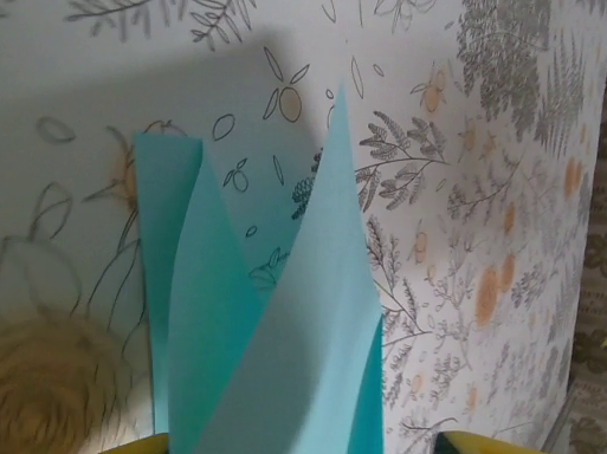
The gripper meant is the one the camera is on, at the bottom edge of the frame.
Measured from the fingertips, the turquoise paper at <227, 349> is 0.03 m away.
